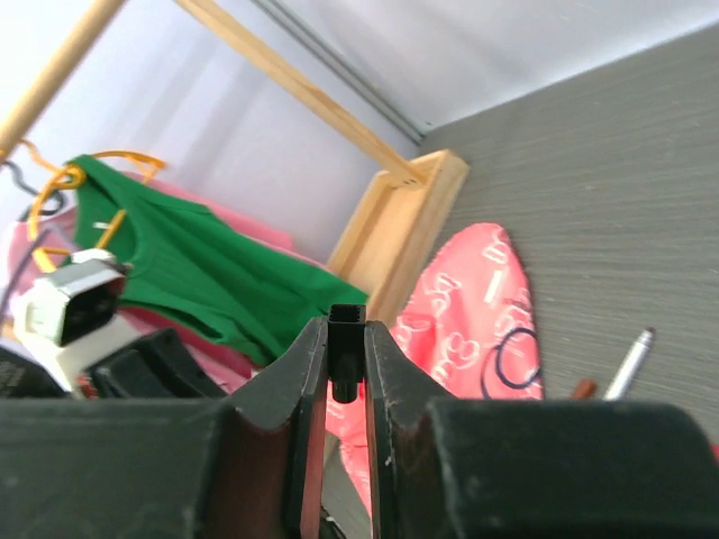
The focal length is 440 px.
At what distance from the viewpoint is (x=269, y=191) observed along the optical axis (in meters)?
0.871

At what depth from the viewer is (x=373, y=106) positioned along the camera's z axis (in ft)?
3.152

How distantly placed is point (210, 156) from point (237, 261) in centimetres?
24.4

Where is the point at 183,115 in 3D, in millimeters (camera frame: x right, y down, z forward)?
(-307, -289, 794)

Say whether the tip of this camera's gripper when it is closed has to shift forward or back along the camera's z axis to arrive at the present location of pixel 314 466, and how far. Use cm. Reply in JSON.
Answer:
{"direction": "back", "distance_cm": 6.4}

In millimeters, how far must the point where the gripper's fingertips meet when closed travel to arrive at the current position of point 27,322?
206

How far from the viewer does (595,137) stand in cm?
54.3

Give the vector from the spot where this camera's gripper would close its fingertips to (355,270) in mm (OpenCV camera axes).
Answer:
(6, -27, 720)

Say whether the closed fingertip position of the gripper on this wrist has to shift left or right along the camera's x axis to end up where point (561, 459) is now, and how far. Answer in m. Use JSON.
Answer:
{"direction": "right", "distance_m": 0.017}

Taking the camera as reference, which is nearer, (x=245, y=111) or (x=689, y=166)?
(x=689, y=166)

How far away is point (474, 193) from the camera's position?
69.3cm

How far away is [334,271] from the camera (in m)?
0.872

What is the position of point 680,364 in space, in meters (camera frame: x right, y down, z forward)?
(0.255, 0.070, 0.340)

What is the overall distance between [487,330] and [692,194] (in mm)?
229

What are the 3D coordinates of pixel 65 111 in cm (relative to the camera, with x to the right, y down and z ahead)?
(-47.0, -26.6, 71.2)

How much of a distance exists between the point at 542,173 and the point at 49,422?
639 mm

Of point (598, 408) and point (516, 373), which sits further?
point (516, 373)

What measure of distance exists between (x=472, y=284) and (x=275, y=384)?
1.524 ft

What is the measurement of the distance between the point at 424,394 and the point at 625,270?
41.8 cm

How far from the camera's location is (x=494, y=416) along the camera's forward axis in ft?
0.110

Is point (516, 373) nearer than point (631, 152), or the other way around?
point (516, 373)

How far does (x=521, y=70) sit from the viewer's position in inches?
28.00

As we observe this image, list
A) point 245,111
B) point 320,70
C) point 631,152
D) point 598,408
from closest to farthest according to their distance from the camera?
1. point 598,408
2. point 631,152
3. point 245,111
4. point 320,70

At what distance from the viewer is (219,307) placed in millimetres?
592

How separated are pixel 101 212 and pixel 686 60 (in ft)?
2.415

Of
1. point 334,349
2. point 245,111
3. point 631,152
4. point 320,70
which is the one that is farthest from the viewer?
point 320,70

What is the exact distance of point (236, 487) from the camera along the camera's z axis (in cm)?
4.5
